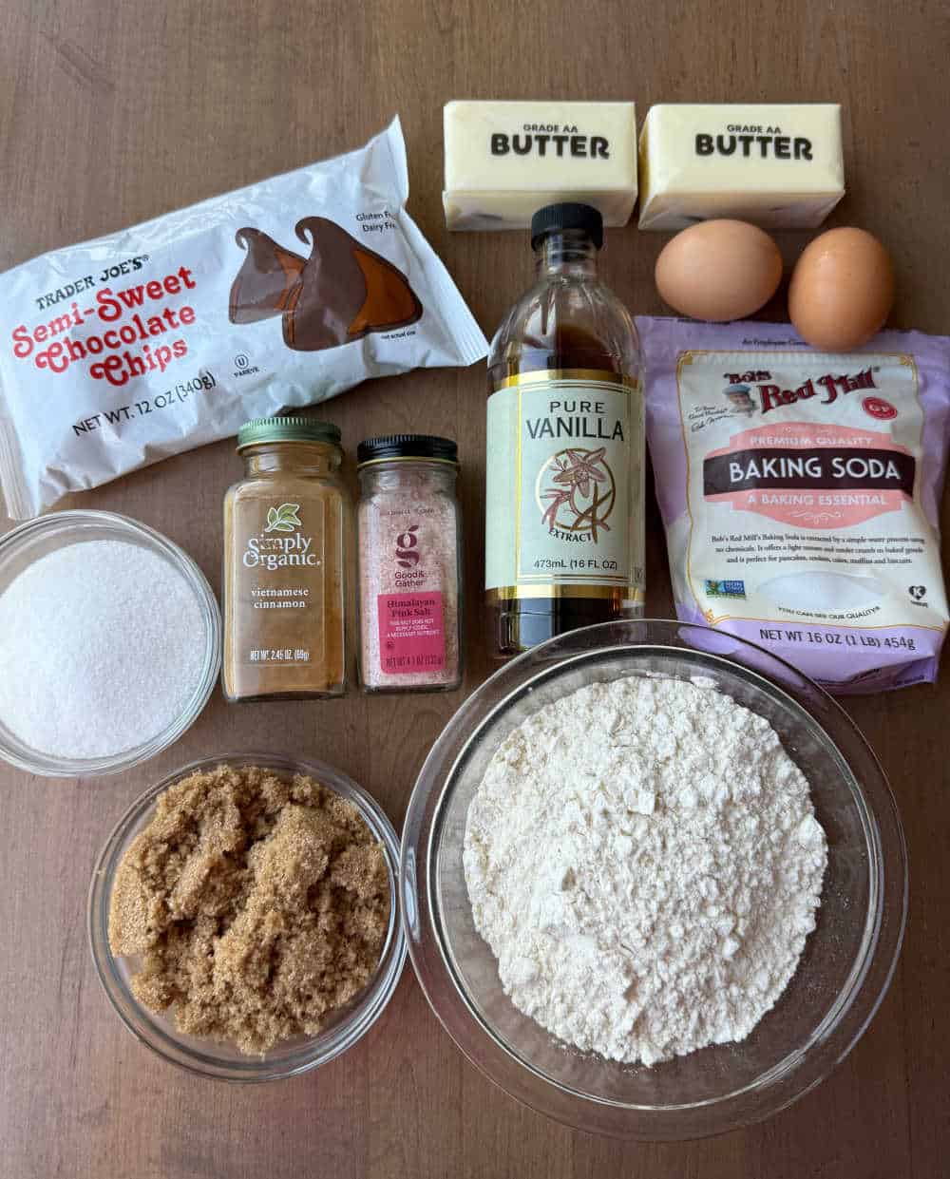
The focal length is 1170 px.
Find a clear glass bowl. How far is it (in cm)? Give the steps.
Pixel: (827, 953)
Edges: (431, 751), (866, 1023)
Size in the image = √((866 − 431)² + (1023 − 751)²) = 513 px
Actual size ≈ 19.2 cm
Depth = focal length × actual size ÷ size in the image = 1170 × 19.2 ÷ 513 = 43.8 cm
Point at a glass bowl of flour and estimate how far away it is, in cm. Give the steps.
Pixel: (652, 882)
Edges: (567, 635), (737, 1126)
Size in the image = √((737 − 567)² + (1126 − 635)²) = 520 px
Actual size ≈ 19.1 cm
Depth = focal length × actual size ÷ size in the image = 1170 × 19.1 ÷ 520 = 43.0 cm
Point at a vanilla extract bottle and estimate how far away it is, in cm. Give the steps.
Pixel: (563, 445)
Edges: (557, 632), (571, 204)
Size in the image = √((571 − 557)² + (632 − 204)²) = 428 px
Actual size ≈ 16.6 cm
Depth = focal length × actual size ÷ size in the image = 1170 × 16.6 ÷ 428 = 45.4 cm
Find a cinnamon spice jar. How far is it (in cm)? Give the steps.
Pixel: (287, 563)
Edges: (282, 698), (292, 417)
Size in the image = √((292 − 282)² + (698 − 417)²) = 281 px
Actual size ≈ 11.2 cm
Depth = focal length × actual size ÷ size in the image = 1170 × 11.2 ÷ 281 = 46.6 cm
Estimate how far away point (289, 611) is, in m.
0.47
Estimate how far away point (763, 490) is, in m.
0.49
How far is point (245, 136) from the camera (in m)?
0.51
